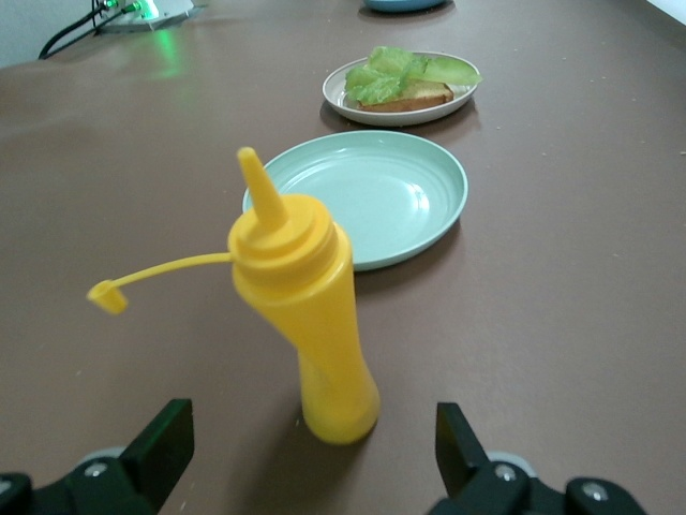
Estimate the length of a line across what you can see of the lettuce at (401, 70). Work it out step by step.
Actual size ≈ 15.0 cm
Endpoints: (346, 81), (456, 60)
Size in the image = √((456 − 346)² + (81 − 60)²) = 112 px
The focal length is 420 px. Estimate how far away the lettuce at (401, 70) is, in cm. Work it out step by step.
Distance from the camera = focal length × actual size ÷ size in the image = 420 × 15.0 ÷ 112 = 56.2 cm
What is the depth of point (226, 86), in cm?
64.5
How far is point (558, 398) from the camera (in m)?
0.24
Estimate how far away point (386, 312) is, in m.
0.30
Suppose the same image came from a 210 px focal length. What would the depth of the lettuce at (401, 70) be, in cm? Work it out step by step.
Distance from the camera = focal length × actual size ÷ size in the image = 210 × 15.0 ÷ 112 = 28.1 cm
